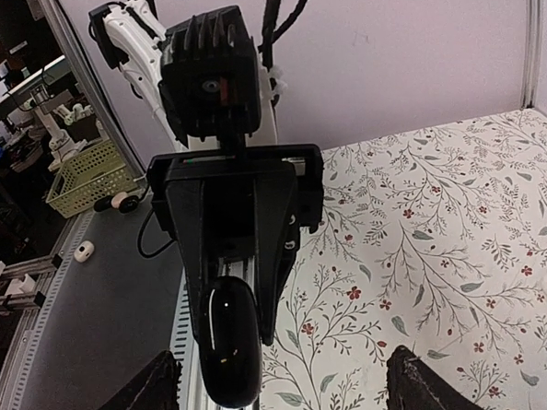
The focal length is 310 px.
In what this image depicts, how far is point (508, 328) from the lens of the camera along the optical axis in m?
0.283

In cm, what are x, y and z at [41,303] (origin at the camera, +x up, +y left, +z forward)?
(-21.7, 51.2, 54.0)

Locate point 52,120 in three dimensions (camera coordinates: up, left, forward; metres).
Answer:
(0.336, 0.882, 1.006)

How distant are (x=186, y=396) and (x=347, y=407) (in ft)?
0.660

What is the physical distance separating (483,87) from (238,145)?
29.03 inches

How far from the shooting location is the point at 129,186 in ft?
2.485

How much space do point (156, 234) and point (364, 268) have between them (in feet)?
1.340

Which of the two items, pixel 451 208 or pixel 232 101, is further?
pixel 451 208

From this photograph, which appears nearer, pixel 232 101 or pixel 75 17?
pixel 232 101

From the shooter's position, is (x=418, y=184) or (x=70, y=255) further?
(x=70, y=255)

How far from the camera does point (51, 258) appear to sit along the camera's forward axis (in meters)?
0.622

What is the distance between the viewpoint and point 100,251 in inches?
24.20

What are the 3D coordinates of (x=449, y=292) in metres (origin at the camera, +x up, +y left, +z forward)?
(-0.112, -0.225, 0.348)

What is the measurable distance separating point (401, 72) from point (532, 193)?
369 mm

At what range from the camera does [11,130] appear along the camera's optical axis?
2.540 m

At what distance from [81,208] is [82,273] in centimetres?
26.3

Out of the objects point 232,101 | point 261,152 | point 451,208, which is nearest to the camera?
point 232,101

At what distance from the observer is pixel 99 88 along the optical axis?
585 millimetres

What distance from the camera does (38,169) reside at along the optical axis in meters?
2.423

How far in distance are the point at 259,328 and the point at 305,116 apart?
608 millimetres

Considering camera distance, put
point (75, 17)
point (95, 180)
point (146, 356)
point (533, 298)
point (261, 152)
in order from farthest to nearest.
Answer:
point (95, 180) → point (75, 17) → point (146, 356) → point (533, 298) → point (261, 152)

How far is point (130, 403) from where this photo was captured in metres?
0.061

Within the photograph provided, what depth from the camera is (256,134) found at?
0.176 m
